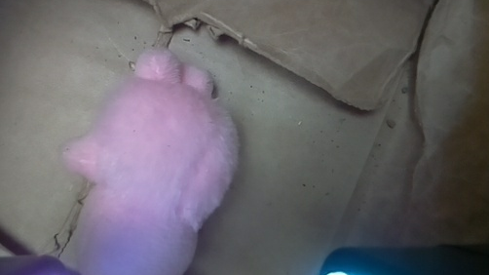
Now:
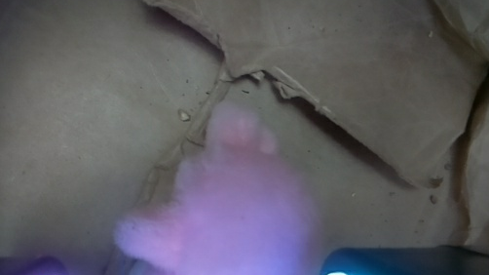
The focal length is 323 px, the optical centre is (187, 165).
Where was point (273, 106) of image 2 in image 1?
[213, 50]
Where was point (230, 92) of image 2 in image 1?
[172, 41]
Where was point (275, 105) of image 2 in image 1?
[214, 49]
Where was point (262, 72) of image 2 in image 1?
[194, 20]
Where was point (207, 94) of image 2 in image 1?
[153, 46]
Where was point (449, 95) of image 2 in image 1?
[393, 16]
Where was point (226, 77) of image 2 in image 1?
[164, 29]
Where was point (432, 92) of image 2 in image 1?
[371, 15]
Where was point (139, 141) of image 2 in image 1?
[99, 91]
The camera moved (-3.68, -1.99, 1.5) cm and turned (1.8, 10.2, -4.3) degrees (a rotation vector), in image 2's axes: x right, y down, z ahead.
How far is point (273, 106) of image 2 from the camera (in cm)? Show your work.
Match in image 1: (213, 50)
Lens distortion: small
Corrected for the turn = (213, 50) rotated by (-1.8, -10.2, 4.3) degrees = (164, 61)
Parallax in x = 164 − 273 = -109 px
Pixels from centre = 164 − 187 = -23 px
Depth = (focal length × move right − pixels from centre × move ahead) ÷ parallax = (323 × (-3.68) − (-23) × 1.5) ÷ (-109) = (-1188.64 − (-34.5)) ÷ (-109) = -1154.14 ÷ (-109) = 10.6 cm
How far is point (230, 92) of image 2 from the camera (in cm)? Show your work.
Match in image 1: (172, 41)
Lens distortion: small
Corrected for the turn = (172, 41) rotated by (-1.8, -10.2, 4.3) degrees = (123, 47)
Parallax in x = 123 − 230 = -107 px
Pixels from centre = 123 − 187 = -64 px
Depth = (focal length × move right − pixels from centre × move ahead) ÷ parallax = (323 × (-3.68) − (-64) × 1.5) ÷ (-107) = (-1188.64 − (-96)) ÷ (-107) = -1092.64 ÷ (-107) = 10.2 cm
